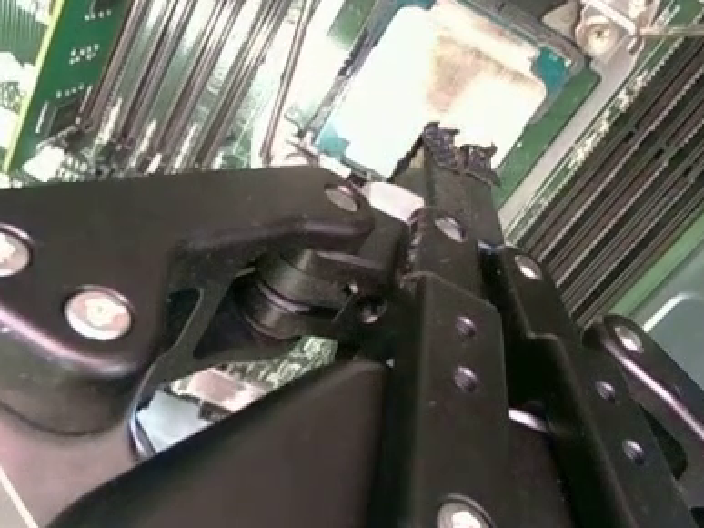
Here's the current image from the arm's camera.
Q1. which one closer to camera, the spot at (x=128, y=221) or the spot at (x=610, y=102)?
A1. spot at (x=128, y=221)

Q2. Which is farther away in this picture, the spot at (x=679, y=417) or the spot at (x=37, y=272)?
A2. spot at (x=679, y=417)

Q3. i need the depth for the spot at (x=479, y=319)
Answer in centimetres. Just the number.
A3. 9.6

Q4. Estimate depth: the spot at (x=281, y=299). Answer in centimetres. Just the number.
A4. 10.9

